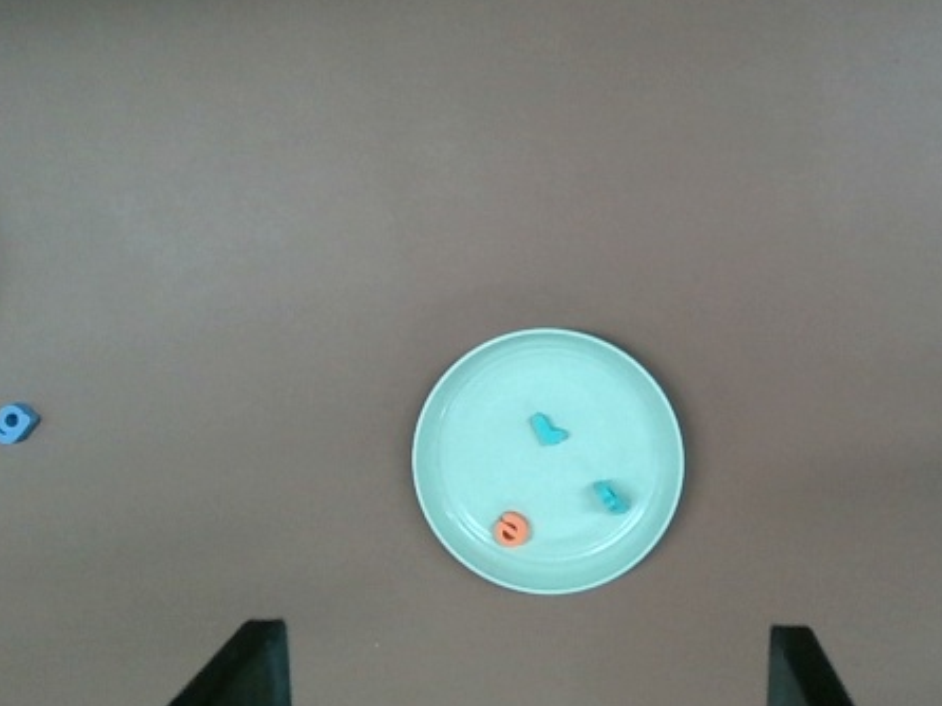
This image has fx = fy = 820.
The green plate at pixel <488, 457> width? roughly 19.8 centimeters
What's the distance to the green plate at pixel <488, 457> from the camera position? roughly 61.7 centimeters
